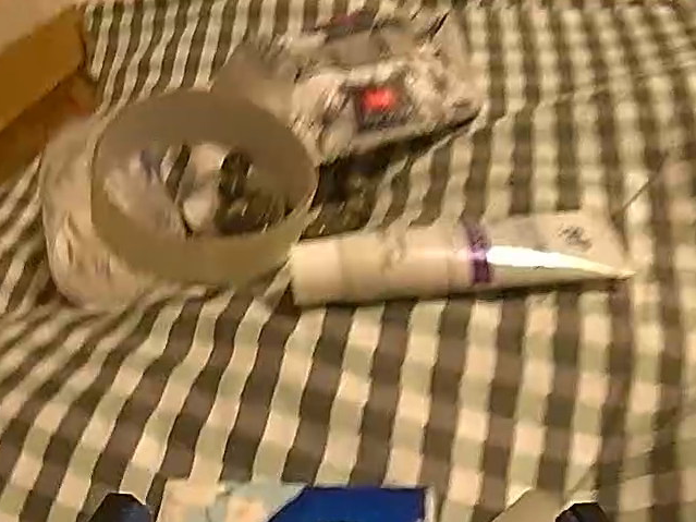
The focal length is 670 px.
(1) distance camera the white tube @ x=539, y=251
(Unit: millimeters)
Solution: Looks like 215 mm.
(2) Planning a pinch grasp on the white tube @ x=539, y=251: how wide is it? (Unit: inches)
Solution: Close to 0.9 in.
